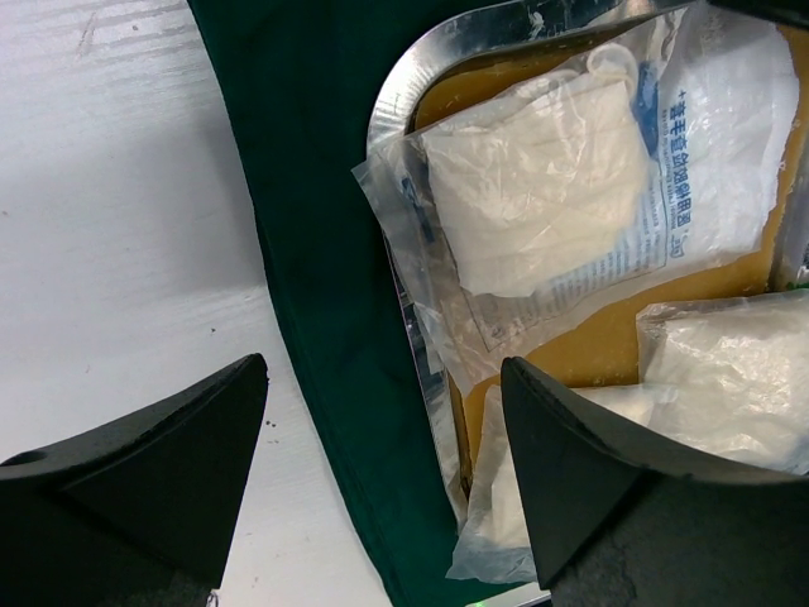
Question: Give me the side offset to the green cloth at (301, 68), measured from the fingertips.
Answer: Left 2.4 cm

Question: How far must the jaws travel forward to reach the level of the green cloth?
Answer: 5.9 cm

